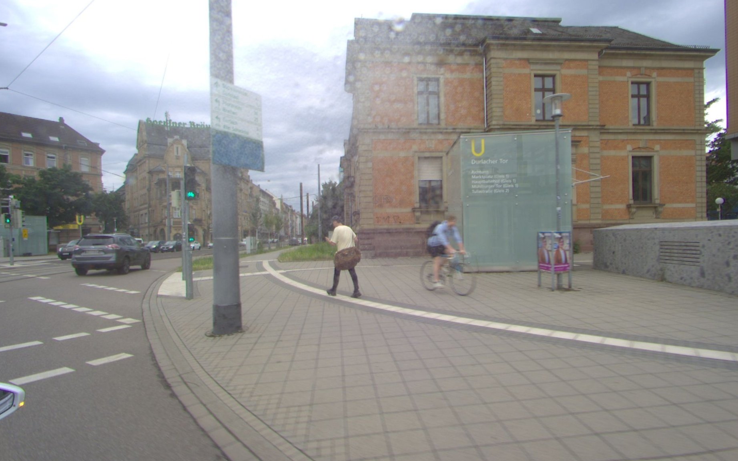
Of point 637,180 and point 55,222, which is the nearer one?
point 637,180

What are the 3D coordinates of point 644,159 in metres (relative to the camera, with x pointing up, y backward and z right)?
(3.94, -22.69, 15.96)

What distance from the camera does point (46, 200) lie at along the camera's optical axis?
51.2m

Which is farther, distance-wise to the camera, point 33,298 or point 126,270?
point 126,270

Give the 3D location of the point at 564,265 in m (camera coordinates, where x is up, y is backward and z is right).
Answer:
(-0.74, -8.65, 4.32)

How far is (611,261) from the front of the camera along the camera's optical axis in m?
11.5

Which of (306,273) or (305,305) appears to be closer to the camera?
(305,305)

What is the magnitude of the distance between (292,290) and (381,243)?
11067 mm

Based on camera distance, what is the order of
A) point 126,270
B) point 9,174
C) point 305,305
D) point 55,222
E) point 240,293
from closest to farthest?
point 240,293 < point 305,305 < point 126,270 < point 9,174 < point 55,222

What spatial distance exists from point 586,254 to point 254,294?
17964 mm

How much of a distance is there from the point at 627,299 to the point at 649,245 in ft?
11.2

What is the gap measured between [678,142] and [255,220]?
34701 millimetres

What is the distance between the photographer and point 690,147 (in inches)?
882

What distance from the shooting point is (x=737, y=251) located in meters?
7.31

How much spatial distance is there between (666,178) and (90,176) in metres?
73.7

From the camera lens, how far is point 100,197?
55.2 m

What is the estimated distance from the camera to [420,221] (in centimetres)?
2098

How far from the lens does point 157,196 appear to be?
3010 inches

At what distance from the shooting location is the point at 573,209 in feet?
39.6

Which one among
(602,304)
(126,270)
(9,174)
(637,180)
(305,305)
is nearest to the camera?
(602,304)

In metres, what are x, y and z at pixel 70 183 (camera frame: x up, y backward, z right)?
(5.95, -52.41, -39.50)

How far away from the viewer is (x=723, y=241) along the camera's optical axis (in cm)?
761

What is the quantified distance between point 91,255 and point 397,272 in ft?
40.0
